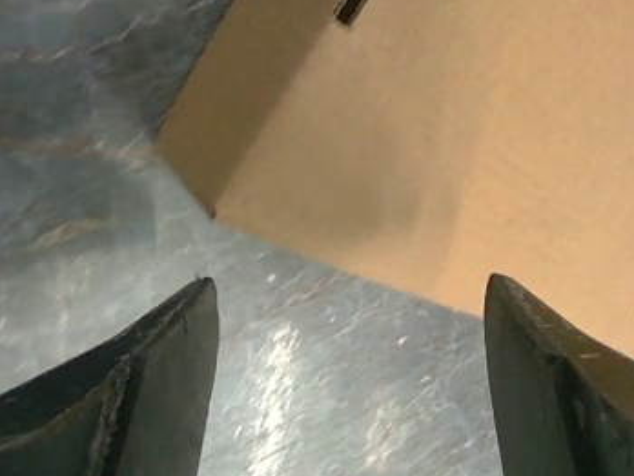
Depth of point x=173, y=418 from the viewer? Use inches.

Roughly 4.6 inches.

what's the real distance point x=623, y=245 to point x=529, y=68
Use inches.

~3.3 inches

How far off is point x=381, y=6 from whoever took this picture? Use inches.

4.9 inches.

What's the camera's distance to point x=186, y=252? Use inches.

I'd say 6.6 inches.

